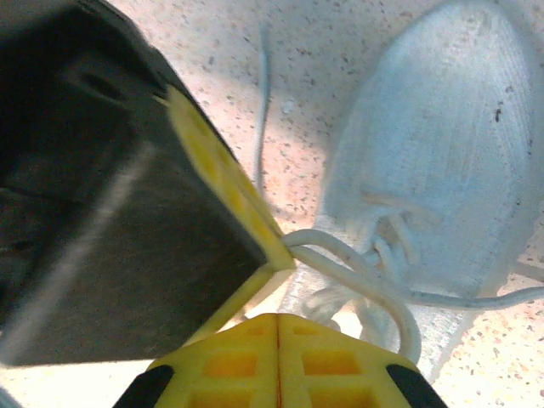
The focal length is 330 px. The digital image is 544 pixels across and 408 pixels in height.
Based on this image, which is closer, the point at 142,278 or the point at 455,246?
the point at 142,278

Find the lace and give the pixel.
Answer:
(374, 280)

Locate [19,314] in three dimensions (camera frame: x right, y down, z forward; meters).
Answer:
(-0.047, 0.020, 0.061)

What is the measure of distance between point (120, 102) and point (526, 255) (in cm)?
17.6

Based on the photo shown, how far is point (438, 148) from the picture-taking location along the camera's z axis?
14.2 cm

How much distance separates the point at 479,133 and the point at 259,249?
0.381ft

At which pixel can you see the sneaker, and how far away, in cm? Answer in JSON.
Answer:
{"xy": [451, 145], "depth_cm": 14.0}

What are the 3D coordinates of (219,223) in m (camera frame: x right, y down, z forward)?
(-0.009, 0.003, 0.059)

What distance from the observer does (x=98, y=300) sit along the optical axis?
0.061 m

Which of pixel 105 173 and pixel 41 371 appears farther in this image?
pixel 41 371

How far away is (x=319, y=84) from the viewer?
189mm

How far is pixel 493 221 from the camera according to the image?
0.130 metres

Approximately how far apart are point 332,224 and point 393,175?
3.4 centimetres

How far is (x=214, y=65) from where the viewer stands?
0.214 meters

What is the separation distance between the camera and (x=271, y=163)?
0.647ft

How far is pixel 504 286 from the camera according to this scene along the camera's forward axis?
153 mm

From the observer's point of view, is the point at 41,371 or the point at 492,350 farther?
the point at 41,371

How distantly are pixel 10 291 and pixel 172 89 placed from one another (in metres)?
0.052

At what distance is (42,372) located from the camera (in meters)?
0.257
